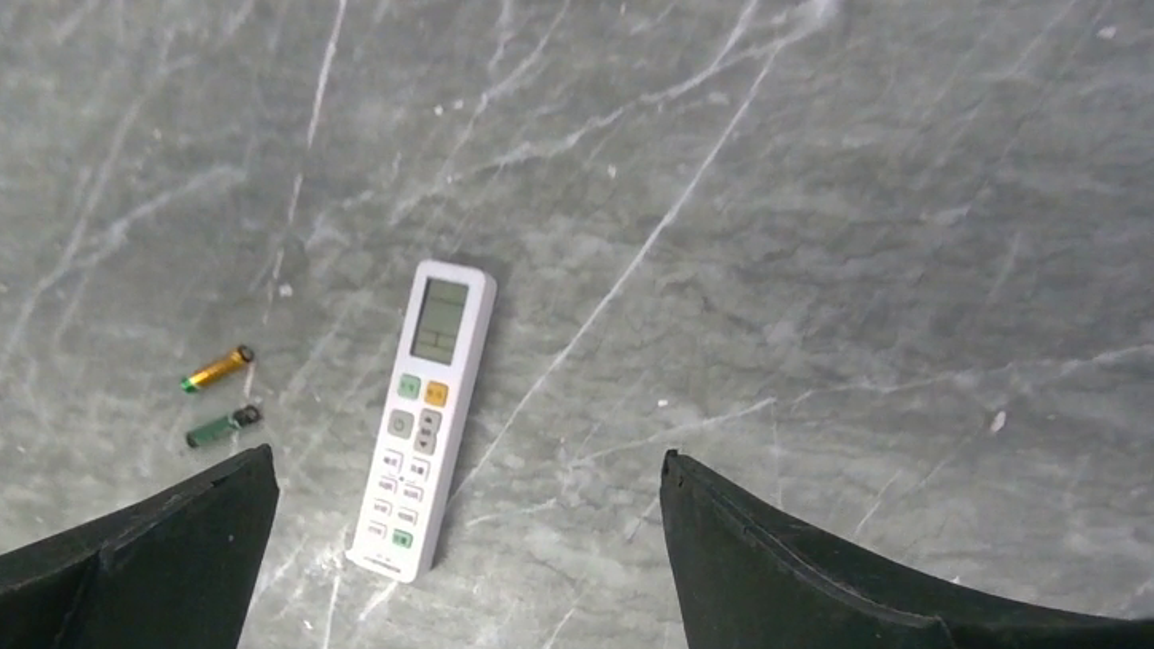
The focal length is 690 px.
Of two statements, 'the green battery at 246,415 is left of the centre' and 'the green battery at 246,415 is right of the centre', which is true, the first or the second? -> The first
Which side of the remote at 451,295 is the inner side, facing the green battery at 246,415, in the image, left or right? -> Left
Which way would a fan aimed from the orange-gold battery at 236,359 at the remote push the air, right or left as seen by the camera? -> Right
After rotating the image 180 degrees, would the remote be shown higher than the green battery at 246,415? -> No
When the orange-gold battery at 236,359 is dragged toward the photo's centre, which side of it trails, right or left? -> Left
